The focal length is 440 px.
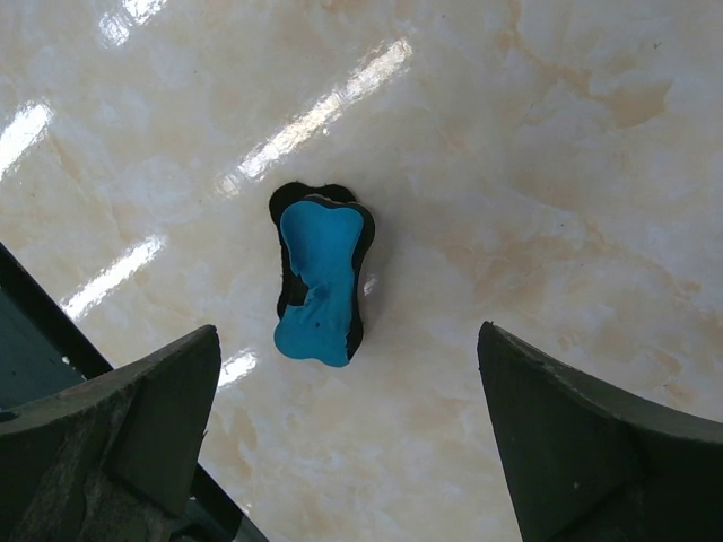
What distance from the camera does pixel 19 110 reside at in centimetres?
19.8

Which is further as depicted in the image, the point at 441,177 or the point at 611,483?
the point at 441,177

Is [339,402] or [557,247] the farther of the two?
[339,402]

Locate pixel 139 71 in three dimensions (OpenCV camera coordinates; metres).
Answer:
(-0.092, -0.085, 0.182)

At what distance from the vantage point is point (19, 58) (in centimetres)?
18.9

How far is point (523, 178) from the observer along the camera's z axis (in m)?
0.173

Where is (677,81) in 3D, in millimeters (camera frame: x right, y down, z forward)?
(111, -68, 153)

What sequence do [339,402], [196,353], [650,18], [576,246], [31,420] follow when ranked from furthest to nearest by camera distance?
[339,402], [576,246], [650,18], [196,353], [31,420]

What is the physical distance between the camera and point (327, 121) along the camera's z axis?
0.583 feet

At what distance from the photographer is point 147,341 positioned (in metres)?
0.234

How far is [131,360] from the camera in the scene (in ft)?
0.791

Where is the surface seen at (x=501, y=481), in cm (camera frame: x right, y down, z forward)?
(7.3, 10.8, 23.0)

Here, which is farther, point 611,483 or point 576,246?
point 576,246

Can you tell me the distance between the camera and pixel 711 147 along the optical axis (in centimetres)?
15.9

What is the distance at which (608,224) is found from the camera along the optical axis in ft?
0.572

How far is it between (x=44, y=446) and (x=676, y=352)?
0.726ft

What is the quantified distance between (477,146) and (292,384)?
0.146m

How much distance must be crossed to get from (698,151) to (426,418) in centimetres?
16.1

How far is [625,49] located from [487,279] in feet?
0.318

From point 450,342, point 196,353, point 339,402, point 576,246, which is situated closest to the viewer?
point 196,353

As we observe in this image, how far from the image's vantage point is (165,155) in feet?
0.637

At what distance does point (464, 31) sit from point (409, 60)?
0.86 inches

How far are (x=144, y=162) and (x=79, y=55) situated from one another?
4.9 centimetres
